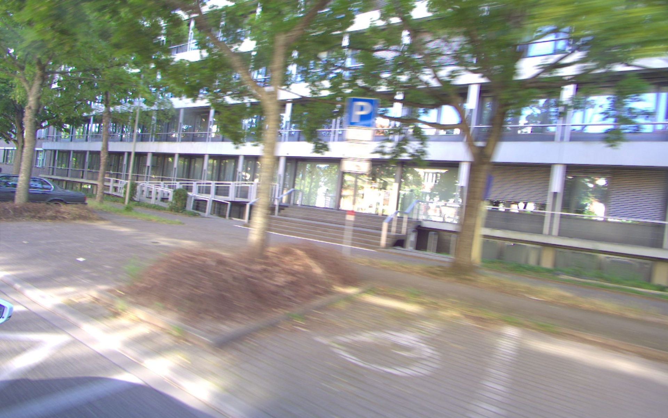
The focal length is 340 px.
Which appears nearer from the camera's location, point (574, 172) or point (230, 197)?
point (574, 172)

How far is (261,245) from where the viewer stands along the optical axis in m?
5.60

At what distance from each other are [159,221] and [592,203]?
1835 centimetres

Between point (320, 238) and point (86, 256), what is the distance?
29.9ft

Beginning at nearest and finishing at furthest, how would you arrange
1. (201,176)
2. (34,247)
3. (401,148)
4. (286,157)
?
(34,247)
(401,148)
(286,157)
(201,176)

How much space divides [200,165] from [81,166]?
1972 centimetres

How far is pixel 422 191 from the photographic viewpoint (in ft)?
62.0

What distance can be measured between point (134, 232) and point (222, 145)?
15435 mm

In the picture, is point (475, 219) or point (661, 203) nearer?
point (475, 219)

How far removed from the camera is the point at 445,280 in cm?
791

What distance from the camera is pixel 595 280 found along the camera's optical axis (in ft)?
33.2

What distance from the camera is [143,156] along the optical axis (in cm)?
3248

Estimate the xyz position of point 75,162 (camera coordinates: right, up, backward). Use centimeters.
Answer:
(-3006, 618, -3972)

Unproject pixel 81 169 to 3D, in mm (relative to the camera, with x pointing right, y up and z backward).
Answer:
(-28943, 5394, -39130)

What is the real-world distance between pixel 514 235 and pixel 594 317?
9.40m

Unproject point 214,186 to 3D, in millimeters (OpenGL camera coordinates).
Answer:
(-7857, 1966, -22317)

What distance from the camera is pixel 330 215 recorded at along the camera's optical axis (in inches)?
721

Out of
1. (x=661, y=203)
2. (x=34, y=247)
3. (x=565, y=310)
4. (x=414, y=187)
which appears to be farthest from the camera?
(x=414, y=187)

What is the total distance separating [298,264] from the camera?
19.4 feet

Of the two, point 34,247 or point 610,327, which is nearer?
point 610,327

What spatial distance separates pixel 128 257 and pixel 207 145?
2034 centimetres

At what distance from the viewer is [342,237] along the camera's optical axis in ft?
48.0

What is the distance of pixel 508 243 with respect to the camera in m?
16.1
